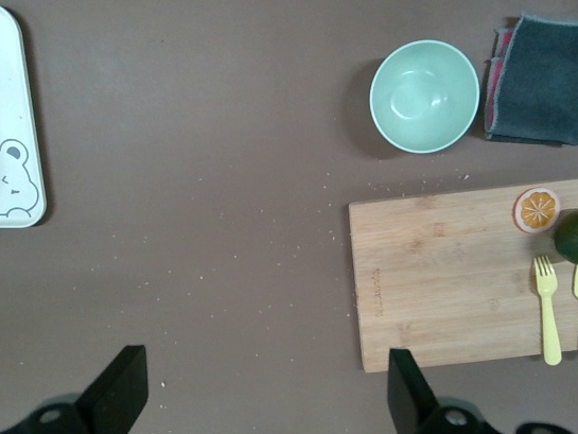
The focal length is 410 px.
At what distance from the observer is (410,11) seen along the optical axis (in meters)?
0.467

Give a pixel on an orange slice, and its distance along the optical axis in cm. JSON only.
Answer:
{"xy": [537, 209], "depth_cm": 49.9}

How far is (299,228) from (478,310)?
261 mm

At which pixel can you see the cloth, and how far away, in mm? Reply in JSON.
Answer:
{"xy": [543, 80], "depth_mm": 464}

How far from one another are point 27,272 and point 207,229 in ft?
0.831

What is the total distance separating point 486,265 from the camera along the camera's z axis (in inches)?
20.50

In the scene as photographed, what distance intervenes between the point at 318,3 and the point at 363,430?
57.9 cm

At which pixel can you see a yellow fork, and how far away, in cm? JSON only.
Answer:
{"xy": [548, 308], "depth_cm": 52.9}

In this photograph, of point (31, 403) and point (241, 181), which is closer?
point (241, 181)

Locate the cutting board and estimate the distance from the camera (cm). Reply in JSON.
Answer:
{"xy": [444, 271], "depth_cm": 52.4}

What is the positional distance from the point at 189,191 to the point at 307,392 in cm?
32.6

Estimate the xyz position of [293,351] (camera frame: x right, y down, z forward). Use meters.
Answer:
(0.006, 0.187, 0.572)

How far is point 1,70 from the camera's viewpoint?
19.32 inches

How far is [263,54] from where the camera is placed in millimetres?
483

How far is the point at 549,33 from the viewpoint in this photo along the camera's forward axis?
17.97 inches

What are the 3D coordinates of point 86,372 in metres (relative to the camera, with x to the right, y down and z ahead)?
(-0.287, 0.221, 0.589)

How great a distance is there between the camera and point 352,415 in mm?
593

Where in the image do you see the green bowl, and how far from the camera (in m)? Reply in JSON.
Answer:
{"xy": [424, 98], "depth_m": 0.477}

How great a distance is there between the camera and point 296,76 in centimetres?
48.8

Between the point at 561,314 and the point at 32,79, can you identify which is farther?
the point at 561,314

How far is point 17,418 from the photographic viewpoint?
609 mm

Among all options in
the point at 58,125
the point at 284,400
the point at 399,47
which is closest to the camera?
the point at 399,47
